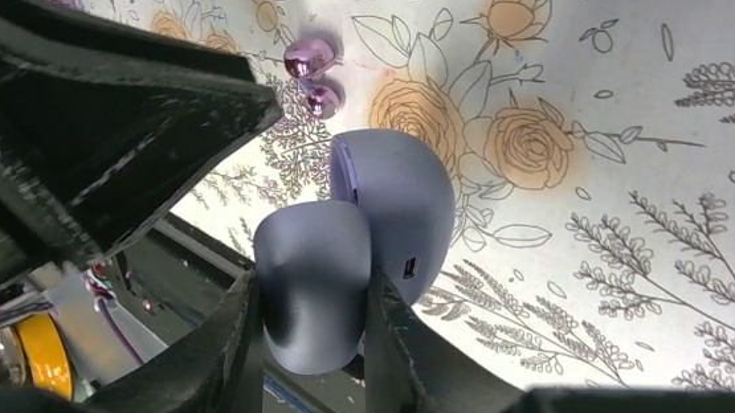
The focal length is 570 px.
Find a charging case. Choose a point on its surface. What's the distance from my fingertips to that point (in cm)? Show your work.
Where the fingertips would meet: pixel (314, 284), depth ≈ 14.9 cm
Charging case: pixel (388, 175), depth ≈ 13.0 cm
Forward = object depth - fingertip depth = 13.0 - 14.9 = -1.9 cm
Right of the fingertips ≈ 1.7 cm
Down from the fingertips ≈ -2.7 cm
Distance = sqrt(forward^2 + right^2 + down^2) = sqrt((-1.9)^2 + 1.7^2 + (-2.7)^2) = 3.7 cm
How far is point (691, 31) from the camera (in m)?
0.13
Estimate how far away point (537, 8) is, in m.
0.15
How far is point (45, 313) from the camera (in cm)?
88.7
